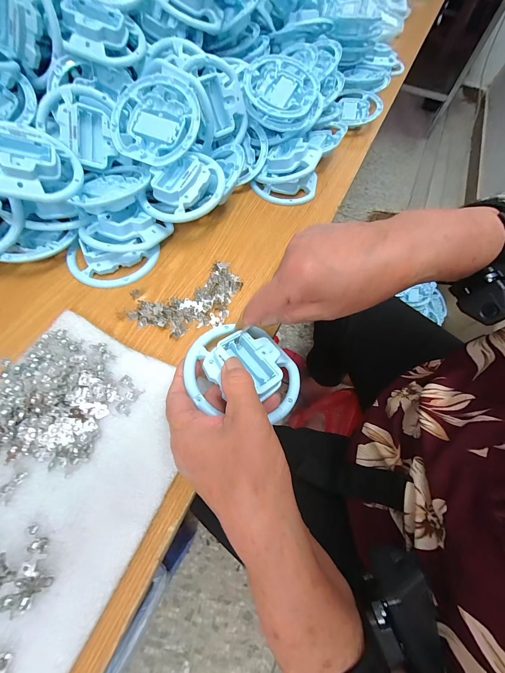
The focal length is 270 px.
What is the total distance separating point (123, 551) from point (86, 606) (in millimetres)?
35

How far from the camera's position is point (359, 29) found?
1.582ft

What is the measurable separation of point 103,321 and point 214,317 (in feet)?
0.39

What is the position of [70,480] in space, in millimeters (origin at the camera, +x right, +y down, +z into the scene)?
(-144, 114, 215)

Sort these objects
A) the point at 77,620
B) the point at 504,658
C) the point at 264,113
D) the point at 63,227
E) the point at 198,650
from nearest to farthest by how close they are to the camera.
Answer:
1. the point at 504,658
2. the point at 77,620
3. the point at 63,227
4. the point at 264,113
5. the point at 198,650

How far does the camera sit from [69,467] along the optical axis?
219mm

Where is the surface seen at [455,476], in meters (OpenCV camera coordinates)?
(0.154, 0.107, 0.207)

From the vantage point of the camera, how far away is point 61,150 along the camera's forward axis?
30.0 centimetres

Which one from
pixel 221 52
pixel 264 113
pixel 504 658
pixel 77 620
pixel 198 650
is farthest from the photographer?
pixel 198 650

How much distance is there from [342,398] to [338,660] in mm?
488

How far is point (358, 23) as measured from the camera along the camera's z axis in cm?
47.4

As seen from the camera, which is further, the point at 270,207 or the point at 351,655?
the point at 270,207

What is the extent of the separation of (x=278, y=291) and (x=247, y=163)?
291mm

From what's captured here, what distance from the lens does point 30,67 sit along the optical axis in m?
0.31

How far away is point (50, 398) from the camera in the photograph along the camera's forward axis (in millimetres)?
237

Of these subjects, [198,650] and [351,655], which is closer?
[351,655]

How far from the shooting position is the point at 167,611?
76.7 cm

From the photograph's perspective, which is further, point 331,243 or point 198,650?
point 198,650

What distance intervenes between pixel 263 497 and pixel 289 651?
0.252 feet

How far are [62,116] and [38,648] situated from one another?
47.8 cm

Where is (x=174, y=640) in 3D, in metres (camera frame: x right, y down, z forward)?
(-0.213, 0.831, 0.745)

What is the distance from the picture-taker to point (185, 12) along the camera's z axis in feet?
1.13

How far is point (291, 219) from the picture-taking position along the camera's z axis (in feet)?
1.26
